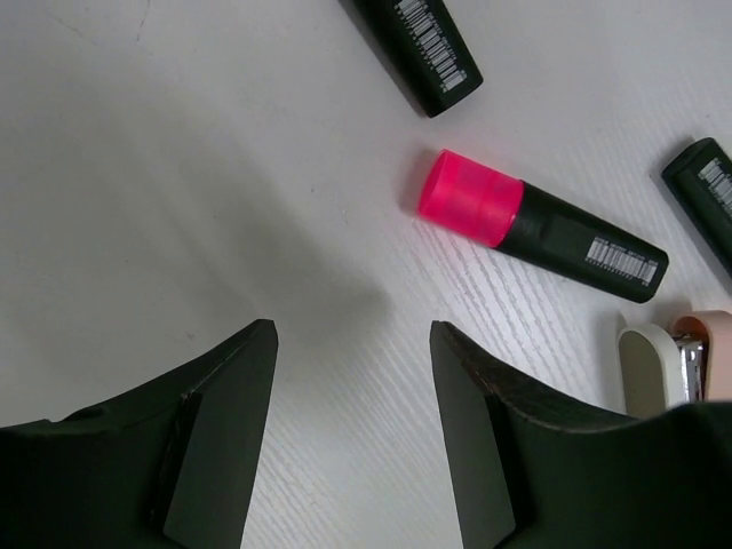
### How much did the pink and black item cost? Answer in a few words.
Can't tell from the photo.

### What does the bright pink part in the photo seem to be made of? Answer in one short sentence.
It seems to be made of plastic.

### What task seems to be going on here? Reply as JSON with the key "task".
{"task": "picking up small items from a white surface with a gripper"}

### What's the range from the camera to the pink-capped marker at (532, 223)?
16.2 cm or so.

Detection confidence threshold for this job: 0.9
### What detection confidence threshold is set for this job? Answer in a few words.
0.9

